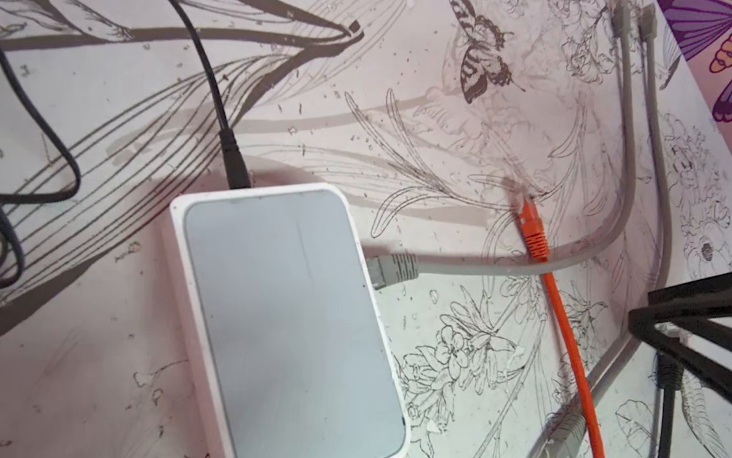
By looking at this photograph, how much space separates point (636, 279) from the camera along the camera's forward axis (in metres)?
0.329

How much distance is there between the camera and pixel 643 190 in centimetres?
37.7

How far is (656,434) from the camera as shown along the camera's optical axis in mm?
284

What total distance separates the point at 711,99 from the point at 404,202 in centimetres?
53.4

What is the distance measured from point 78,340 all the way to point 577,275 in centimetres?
27.7

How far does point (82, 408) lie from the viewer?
12.9 centimetres

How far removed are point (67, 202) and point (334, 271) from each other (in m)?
0.094

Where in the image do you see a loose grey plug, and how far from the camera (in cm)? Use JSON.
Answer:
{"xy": [552, 444], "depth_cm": 22.4}

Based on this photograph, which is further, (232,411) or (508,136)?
(508,136)

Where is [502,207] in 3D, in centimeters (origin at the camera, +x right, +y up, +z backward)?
(8.1, 1.1, -26.9)

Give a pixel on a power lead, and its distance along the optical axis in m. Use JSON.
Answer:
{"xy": [234, 168], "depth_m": 0.172}

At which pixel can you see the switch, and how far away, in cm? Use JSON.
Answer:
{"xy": [288, 342], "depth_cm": 14.6}

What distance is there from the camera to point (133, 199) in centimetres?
15.7

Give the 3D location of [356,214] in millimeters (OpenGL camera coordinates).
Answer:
(-5, 6, -209)

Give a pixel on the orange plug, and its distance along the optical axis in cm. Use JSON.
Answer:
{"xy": [532, 224], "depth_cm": 26.7}

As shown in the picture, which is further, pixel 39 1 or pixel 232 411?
pixel 39 1

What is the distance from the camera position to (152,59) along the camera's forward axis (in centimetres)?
17.8

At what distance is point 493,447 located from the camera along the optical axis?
209 mm

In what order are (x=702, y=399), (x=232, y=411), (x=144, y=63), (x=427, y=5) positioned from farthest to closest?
1. (x=702, y=399)
2. (x=427, y=5)
3. (x=144, y=63)
4. (x=232, y=411)

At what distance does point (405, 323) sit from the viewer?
204 mm

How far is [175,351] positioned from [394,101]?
6.52 inches
